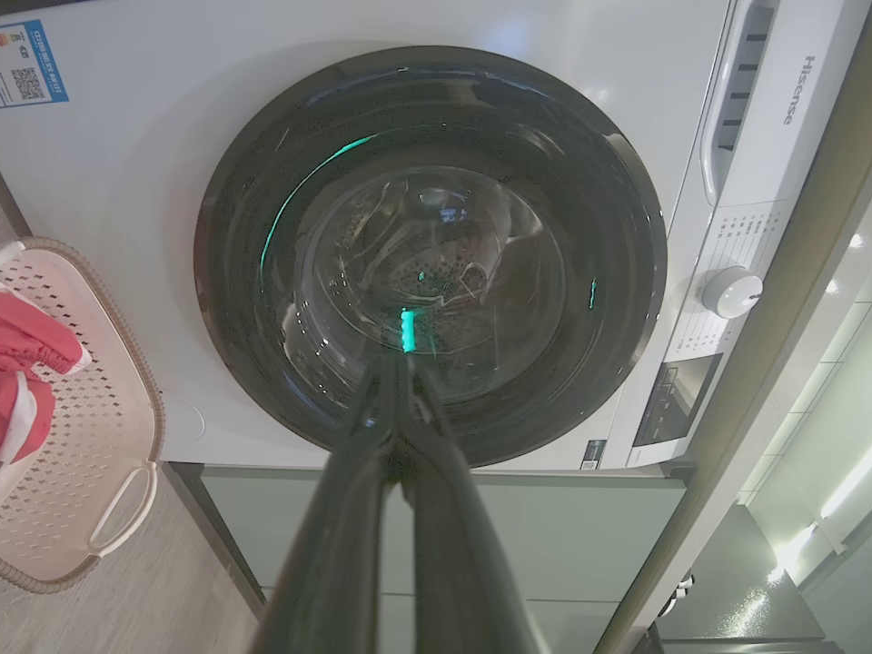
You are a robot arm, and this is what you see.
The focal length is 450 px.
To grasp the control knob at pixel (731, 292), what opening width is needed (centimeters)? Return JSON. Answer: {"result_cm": 5.5}
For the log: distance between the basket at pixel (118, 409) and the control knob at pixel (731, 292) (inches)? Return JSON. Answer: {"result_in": 28.1}
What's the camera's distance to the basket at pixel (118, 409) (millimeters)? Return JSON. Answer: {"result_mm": 542}
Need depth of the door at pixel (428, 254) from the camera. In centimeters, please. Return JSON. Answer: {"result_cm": 51.1}
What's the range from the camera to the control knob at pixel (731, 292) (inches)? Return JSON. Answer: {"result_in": 18.3}
